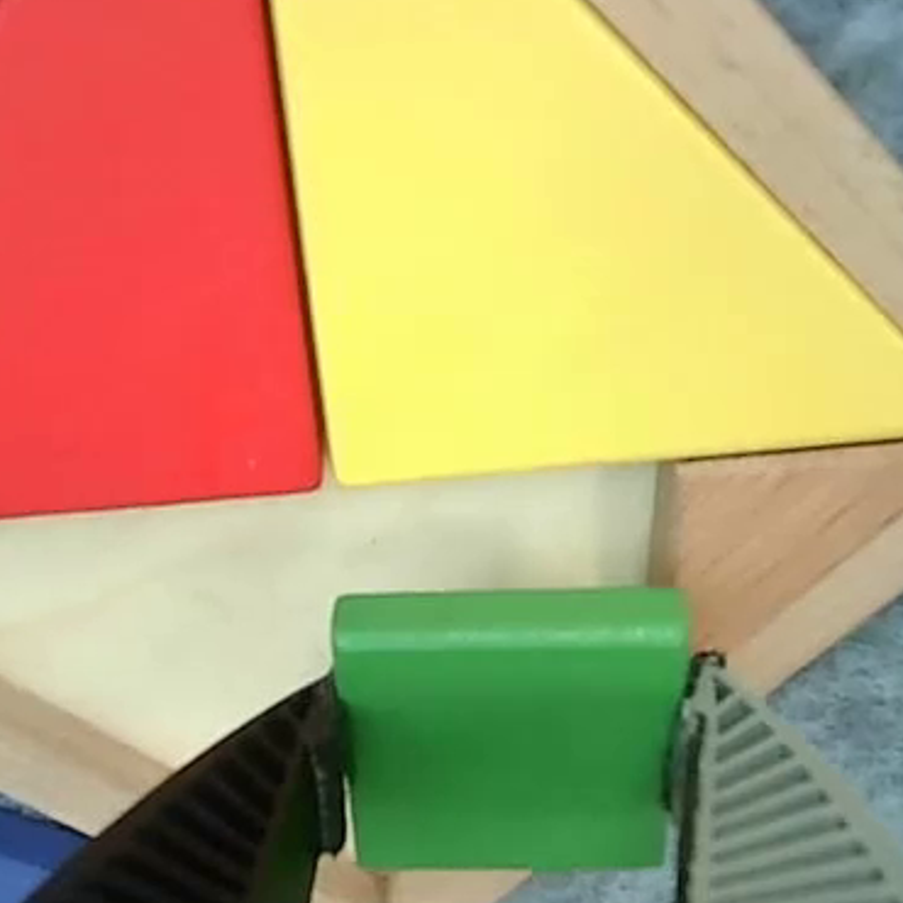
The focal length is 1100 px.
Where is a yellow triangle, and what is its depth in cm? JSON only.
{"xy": [552, 274], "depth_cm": 10.4}
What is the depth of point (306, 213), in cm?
10.0
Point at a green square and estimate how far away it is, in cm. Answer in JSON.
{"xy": [508, 713], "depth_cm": 12.0}
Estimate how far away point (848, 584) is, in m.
0.128
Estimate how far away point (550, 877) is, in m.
0.168
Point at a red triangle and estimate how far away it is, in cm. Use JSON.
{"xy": [54, 323], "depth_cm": 10.5}
